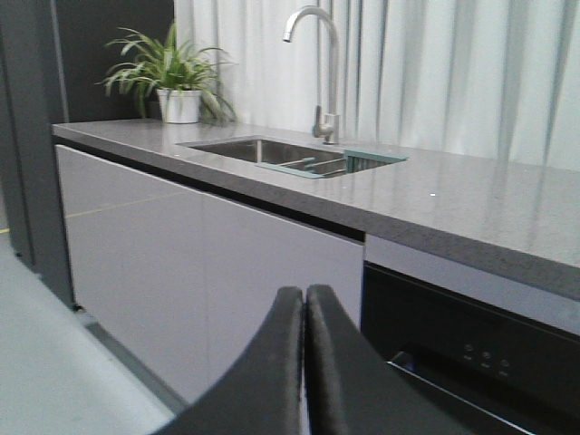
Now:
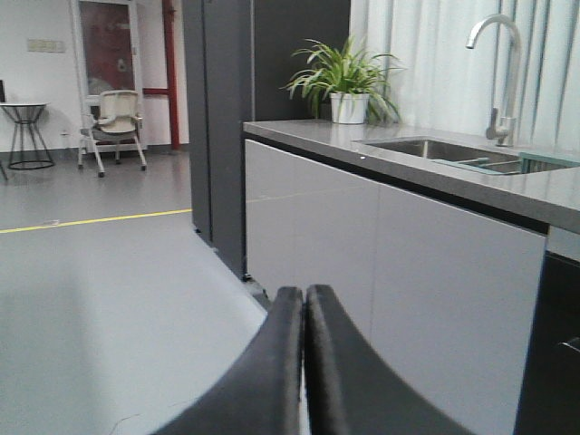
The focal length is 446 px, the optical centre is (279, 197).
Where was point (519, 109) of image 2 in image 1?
[342, 105]
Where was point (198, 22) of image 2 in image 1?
out of view
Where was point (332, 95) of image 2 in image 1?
[158, 92]
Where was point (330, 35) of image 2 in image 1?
[153, 25]
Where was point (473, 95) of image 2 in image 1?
[302, 91]
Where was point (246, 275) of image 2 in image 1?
[74, 303]
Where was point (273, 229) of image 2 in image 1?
[97, 249]
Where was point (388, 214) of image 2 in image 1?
[213, 227]
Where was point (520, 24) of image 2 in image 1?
[337, 19]
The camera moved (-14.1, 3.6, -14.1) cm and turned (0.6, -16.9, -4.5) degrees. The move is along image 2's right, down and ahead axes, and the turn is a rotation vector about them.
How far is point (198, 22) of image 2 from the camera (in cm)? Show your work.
In image 1: out of view, so can't triangulate
Estimated depth ≈ 237.8 cm
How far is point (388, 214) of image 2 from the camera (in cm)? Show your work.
In image 1: (213, 227)
Lens distortion: small
Without the rotation = (213, 227) rotated by (-0.6, 16.9, 4.5) degrees = (343, 232)
Disparity in x = 343 − 388 = -45 px
Pixels from centre = 343 − 279 = 64 px
Depth = (focal length × move right − pixels from centre × move ahead) ÷ disparity = (446 × (-14.1) − 64 × (-14.1)) ÷ (-45) = (-6288.6 − (-902.4)) ÷ (-45) = -5386.2 ÷ (-45) = 119.7 cm
